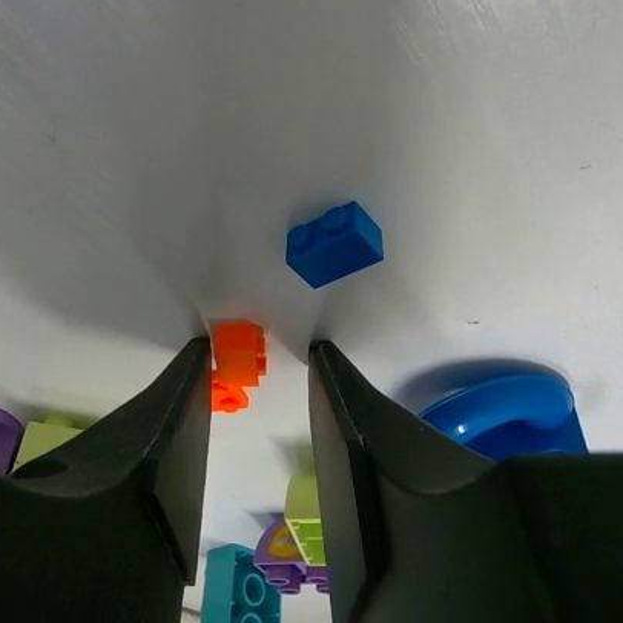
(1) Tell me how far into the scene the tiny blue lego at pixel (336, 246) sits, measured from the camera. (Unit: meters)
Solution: 0.109 meters.
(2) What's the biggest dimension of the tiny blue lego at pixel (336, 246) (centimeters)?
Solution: 1.8 centimeters.
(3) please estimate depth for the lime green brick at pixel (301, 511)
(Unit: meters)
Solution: 0.177 meters.
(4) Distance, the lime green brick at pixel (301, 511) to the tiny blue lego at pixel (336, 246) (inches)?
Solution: 4.0 inches.
